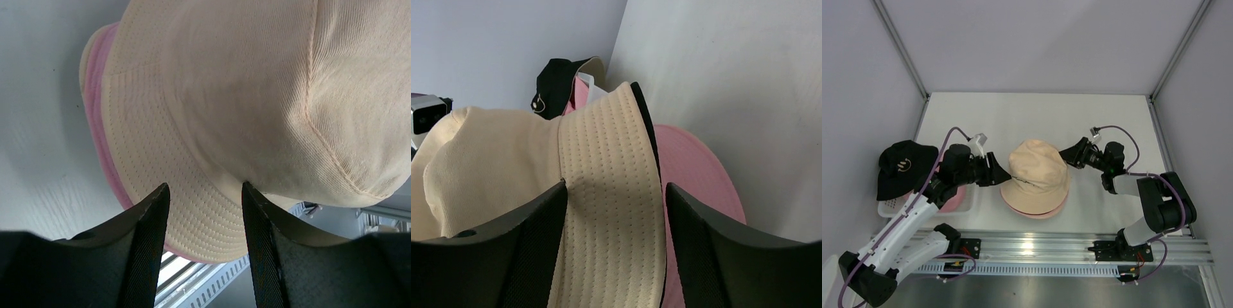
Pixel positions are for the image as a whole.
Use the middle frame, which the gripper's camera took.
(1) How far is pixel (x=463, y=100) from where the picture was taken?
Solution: 71.5 cm
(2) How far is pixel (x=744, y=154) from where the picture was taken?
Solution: 24.2 cm
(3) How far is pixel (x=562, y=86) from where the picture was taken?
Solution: 58.6 cm
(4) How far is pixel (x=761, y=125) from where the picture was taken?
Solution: 23.1 cm
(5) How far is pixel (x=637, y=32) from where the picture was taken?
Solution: 57.6 cm
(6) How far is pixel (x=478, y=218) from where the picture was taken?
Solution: 14.1 cm
